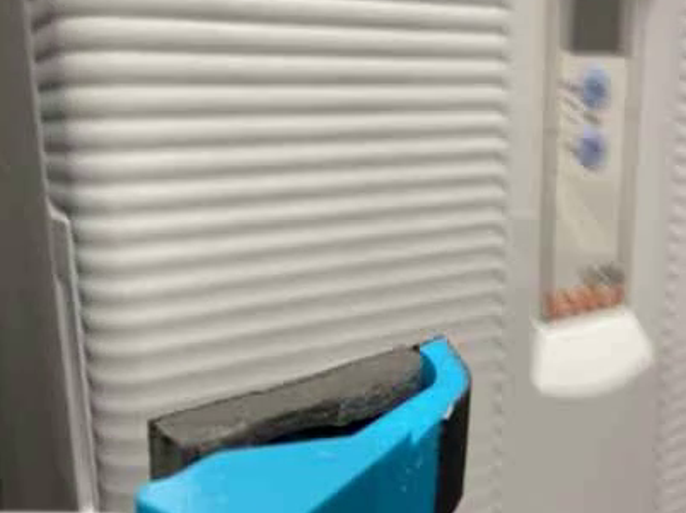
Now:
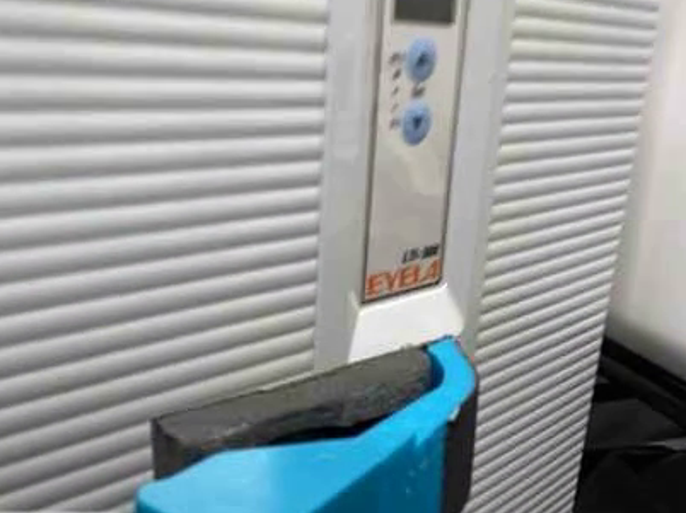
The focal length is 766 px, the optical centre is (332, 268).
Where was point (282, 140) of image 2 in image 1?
[465, 168]
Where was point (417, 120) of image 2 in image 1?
[593, 146]
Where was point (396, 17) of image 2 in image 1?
[570, 50]
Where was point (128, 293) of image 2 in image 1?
[333, 307]
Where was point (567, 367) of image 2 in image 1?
out of view
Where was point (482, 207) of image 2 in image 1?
[662, 231]
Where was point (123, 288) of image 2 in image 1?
[329, 302]
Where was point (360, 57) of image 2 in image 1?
[536, 89]
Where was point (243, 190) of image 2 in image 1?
[430, 213]
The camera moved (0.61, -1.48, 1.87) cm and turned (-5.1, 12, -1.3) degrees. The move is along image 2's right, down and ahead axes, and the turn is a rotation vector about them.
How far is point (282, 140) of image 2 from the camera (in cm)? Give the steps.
Same point in image 1: (465, 168)
Lens distortion: small
With the camera's turn undone = (465, 168) rotated by (5.1, -12, 1.3) degrees = (307, 101)
Disparity in y = 101 - 140 = -39 px
Pixels from centre = 101 - 268 = -167 px
Depth = (focal length * move down - pixels from centre * move ahead) / disparity = (766 * (-1.48) - (-167) * 1.87) / (-39) = (-1133.68 - (-312.29)) / (-39) = -821.39 / (-39) = 21.1 cm
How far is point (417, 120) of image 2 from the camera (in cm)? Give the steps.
Same point in image 1: (593, 146)
Lens distortion: small
With the camera's turn undone = (593, 146) rotated by (5.1, -12, 1.3) degrees = (430, 86)
Disparity in y = 86 - 120 = -34 px
Pixels from centre = 86 - 268 = -182 px
Depth = (focal length * move down - pixels from centre * move ahead) / disparity = (766 * (-1.48) - (-182) * 1.87) / (-34) = (-1133.68 - (-340.34)) / (-34) = -793.34 / (-34) = 23.3 cm
